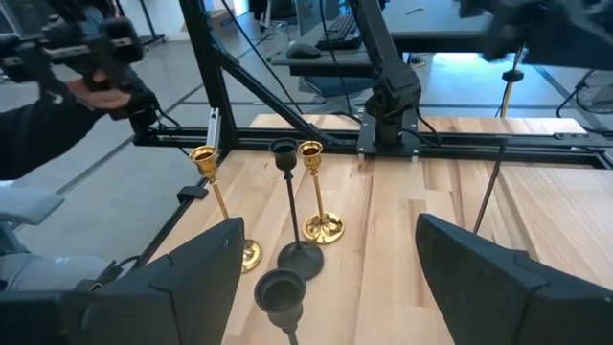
(1) How far does the camera sit from the point at (551,73)?
A) 1.42 meters
B) 2.92 meters
C) 0.69 meters
Solution: B)
(2) How far does the camera sit from the point at (160,70)?
A) 7.48 meters
B) 4.35 meters
C) 2.53 meters
Solution: B)
(3) How far does the camera sit from the point at (524,322)?
A) 0.13 meters
B) 0.29 meters
C) 0.03 meters
D) 0.06 meters
Solution: D)
(4) How far does the camera sit from the point at (76,47)?
A) 0.21 meters
B) 0.35 meters
C) 0.12 meters
Solution: B)
